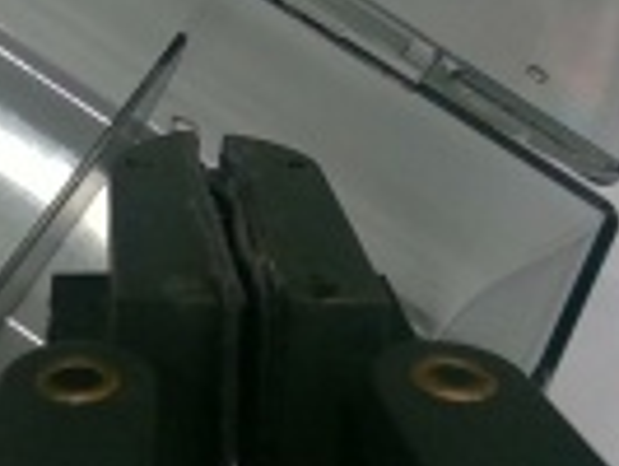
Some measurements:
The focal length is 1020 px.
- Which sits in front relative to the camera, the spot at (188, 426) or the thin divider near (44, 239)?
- The spot at (188, 426)
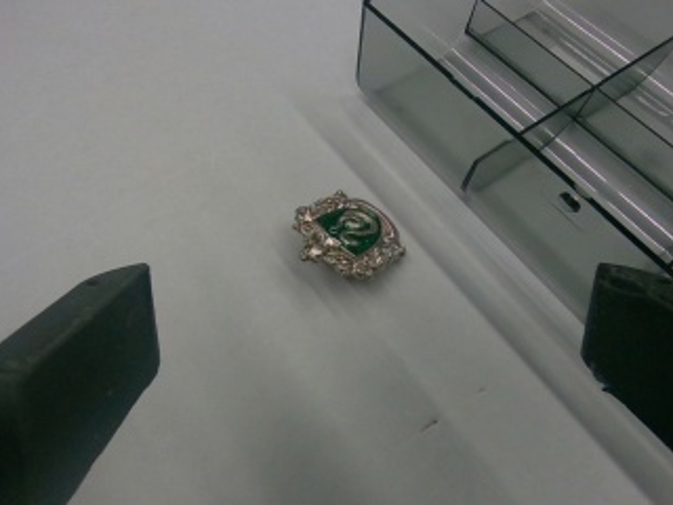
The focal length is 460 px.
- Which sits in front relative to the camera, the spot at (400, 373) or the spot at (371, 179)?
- The spot at (400, 373)
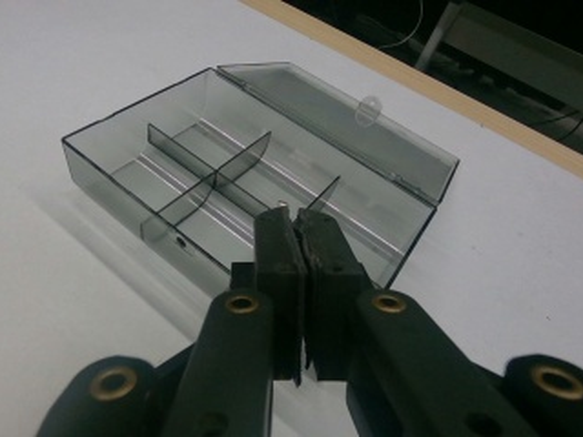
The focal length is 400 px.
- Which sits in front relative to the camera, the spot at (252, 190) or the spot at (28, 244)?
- The spot at (28, 244)
